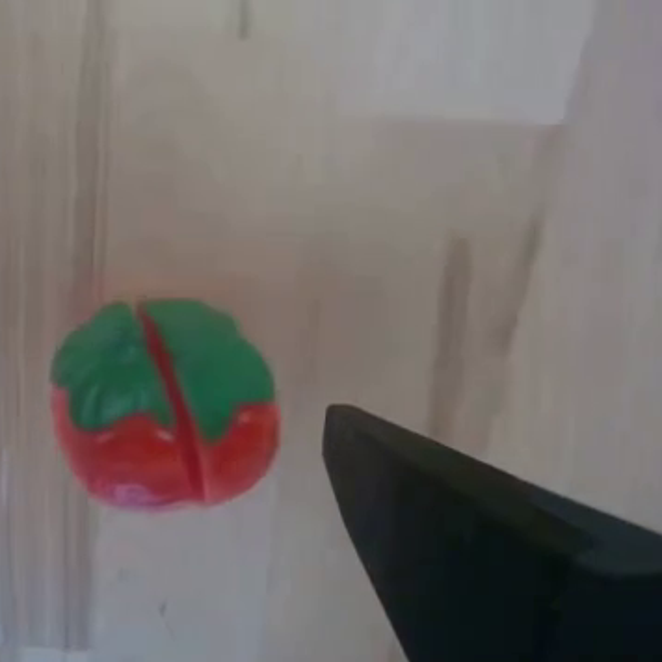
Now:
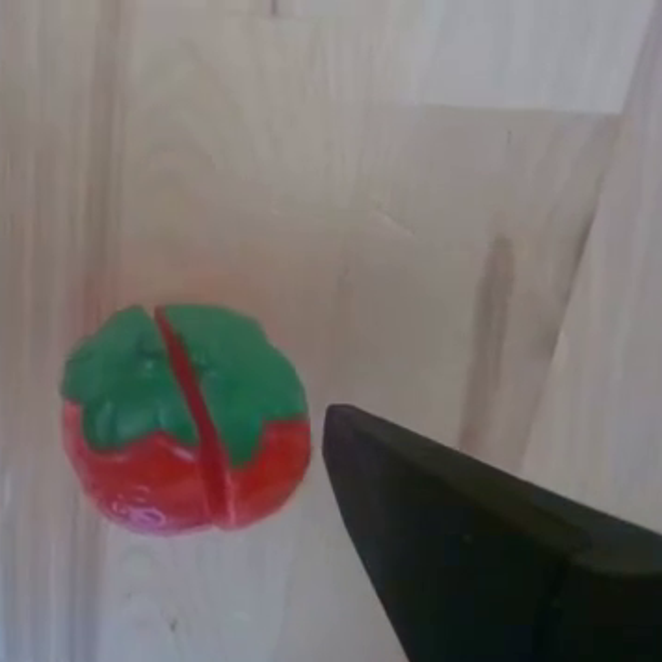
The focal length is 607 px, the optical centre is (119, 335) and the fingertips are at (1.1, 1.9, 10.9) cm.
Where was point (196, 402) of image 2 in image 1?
[173, 386]
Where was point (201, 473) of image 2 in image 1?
[179, 451]
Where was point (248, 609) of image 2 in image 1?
[232, 587]
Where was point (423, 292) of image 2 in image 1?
[388, 291]
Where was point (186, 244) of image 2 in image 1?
[168, 245]
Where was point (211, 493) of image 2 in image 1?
[188, 470]
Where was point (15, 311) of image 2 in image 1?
[10, 310]
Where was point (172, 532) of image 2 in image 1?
[154, 508]
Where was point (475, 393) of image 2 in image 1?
[440, 385]
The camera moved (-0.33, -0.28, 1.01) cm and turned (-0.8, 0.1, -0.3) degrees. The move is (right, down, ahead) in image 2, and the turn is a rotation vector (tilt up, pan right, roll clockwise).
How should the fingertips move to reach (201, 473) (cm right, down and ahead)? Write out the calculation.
In image 1: (179, 451)
Lens distortion: small
Without the rotation = (179, 451) rotated by (0.8, -0.1, 0.3) degrees = (177, 443)
Parallax in y = 443 - 473 = -30 px
Pixels from centre = 443 - 335 = 108 px
Depth = (focal length * move down - pixels from centre * move ahead) / parallax = (607 * (-0.28) - 108 * 1.01) / (-30) = (-169.96 - 109.08) / (-30) = -279.04 / (-30) = 9.3 cm
Right of the camera = (x - centre x) * depth / focal length = (201 - 119) * 9.3 / 607 = 1.3 cm
Down from the camera = (y - centre y) * depth / focal length = (473 - 335) * 9.3 / 607 = 2.1 cm
Offset = (right, down, depth) - fingertips = (1.3, 2.1, 9.3) - (1.1, 1.9, 10.9) = (0.2, 0.2, -1.6) cm
Between the fingers? yes
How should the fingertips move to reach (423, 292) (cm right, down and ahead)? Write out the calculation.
In image 1: (388, 291)
Lens distortion: small
Without the rotation = (388, 291) rotated by (0.8, -0.1, 0.3) degrees = (387, 284)
Parallax in x = 387 - 423 = -36 px
Pixels from centre = 387 - 119 = 268 px
Depth = (focal length * move right - pixels from centre * move ahead) / parallax = (607 * (-0.33) - 268 * 1.01) / (-36) = (-200.31 - 270.68) / (-36) = -470.99 / (-36) = 13.1 cm
Right of the camera = (x - centre x) * depth / focal length = (423 - 119) * 13.1 / 607 = 6.6 cm
Down from the camera = (y - centre y) * depth / focal length = (292 - 335) * 13.1 / 607 = -0.9 cm
Offset = (right, down, depth) - fingertips = (6.6, -0.9, 13.1) - (1.1, 1.9, 10.9) = (5.5, -2.8, 2.2) cm
Between the fingers? no
